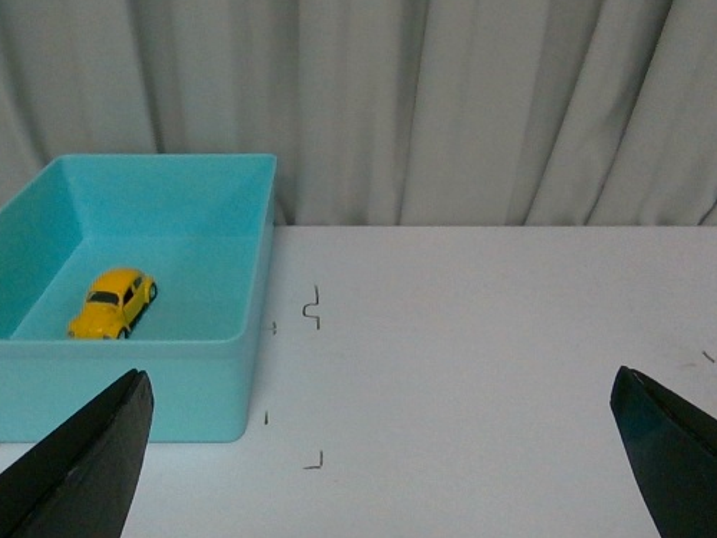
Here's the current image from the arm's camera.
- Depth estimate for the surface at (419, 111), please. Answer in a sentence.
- The camera is 577 mm from the surface at (419, 111).
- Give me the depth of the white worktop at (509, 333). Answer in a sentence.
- Its depth is about 532 mm.
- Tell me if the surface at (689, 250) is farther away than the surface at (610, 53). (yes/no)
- Yes.
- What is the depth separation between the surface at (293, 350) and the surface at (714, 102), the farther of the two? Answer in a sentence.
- I'd say 102 mm.
